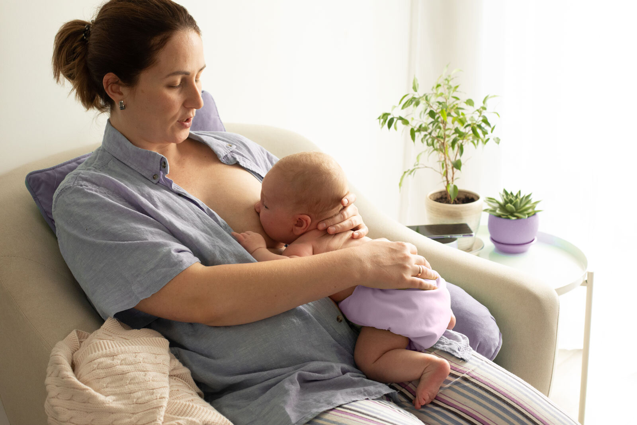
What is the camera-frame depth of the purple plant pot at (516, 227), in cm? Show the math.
Edges: (487, 227), (538, 226)
Real size across the line of sight: about 18.3 cm
Apparent size = sqrt((538 - 487)^2 + (227 - 226)^2) = 51 px
Focal length: about 550 px
Distance from the camera = focal length * real size / apparent size = 550 * 18.3 / 51 = 197.4 cm
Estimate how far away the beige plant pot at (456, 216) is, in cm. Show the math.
Edges: (462, 189), (462, 250)
Real size across the line of sight: about 23.5 cm
Apparent size = 250 - 189 = 61 px
Distance from the camera = focal length * real size / apparent size = 550 * 23.5 / 61 = 211.9 cm
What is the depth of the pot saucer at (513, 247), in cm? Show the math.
Edges: (490, 240), (536, 240)
Real size across the line of sight: about 16.8 cm
Apparent size = 536 - 490 = 46 px
Distance from the camera = focal length * real size / apparent size = 550 * 16.8 / 46 = 200.9 cm
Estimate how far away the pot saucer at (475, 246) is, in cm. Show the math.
Edges: (481, 238), (471, 253)
Real size across the line of sight: about 6.9 cm
Apparent size = sqrt((481 - 471)^2 + (253 - 238)^2) = 18 px
Distance from the camera = focal length * real size / apparent size = 550 * 6.9 / 18 = 210.8 cm
